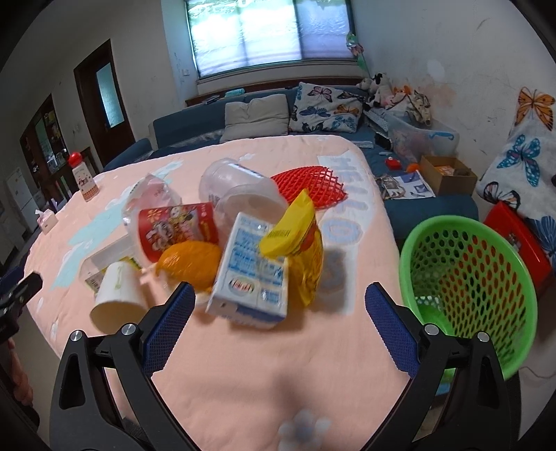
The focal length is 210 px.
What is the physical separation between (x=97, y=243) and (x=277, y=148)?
511 millimetres

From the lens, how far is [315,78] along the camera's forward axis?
1.863 metres

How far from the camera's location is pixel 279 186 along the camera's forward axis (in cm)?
33.2

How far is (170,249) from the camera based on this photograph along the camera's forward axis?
21.3cm

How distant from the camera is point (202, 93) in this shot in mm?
2266

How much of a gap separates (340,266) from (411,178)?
0.900 m

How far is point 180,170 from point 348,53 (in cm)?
263.3

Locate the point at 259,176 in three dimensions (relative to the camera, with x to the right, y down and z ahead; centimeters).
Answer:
(-2.8, -6.4, 28.0)

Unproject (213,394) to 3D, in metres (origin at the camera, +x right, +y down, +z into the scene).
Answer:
(-0.060, 0.153, 0.139)

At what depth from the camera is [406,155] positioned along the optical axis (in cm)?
98.6

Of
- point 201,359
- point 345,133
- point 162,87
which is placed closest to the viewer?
point 201,359

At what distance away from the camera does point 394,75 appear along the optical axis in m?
1.275

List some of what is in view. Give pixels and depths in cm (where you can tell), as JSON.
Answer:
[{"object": "milk carton", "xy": [248, 278], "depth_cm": 17.8}, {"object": "green basket", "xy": [466, 278]}, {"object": "worktop", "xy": [243, 375], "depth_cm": 15.5}, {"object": "orange peel", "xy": [189, 265], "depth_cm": 20.3}, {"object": "yellow packet", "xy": [295, 243], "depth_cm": 17.2}]

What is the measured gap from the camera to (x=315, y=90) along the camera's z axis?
1574mm

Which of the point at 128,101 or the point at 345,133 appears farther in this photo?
the point at 128,101

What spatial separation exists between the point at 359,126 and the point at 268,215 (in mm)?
1783

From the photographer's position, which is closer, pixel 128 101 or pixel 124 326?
pixel 124 326

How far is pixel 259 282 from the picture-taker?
0.590 feet
